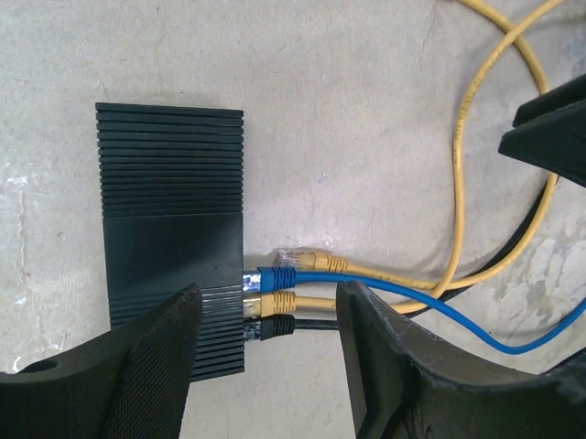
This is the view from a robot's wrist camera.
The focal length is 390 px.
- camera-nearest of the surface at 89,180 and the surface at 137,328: surface at 137,328
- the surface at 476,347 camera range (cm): 32.0
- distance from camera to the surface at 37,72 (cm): 17.9
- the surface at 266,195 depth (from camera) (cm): 23.1
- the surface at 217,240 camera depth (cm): 19.8
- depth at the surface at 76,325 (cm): 20.4
